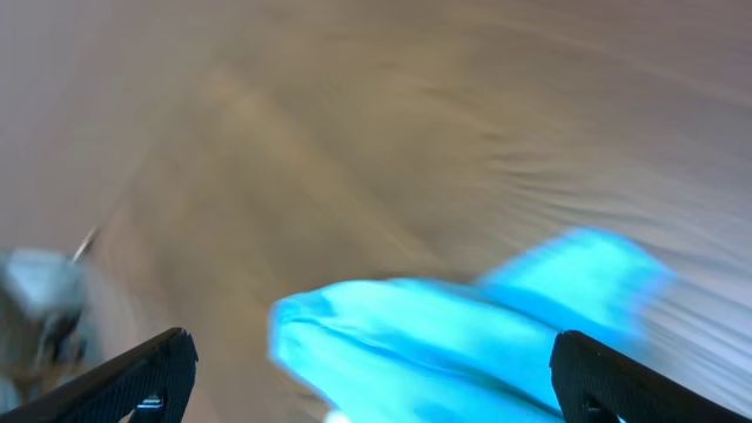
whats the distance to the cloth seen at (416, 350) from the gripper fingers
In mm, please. 227
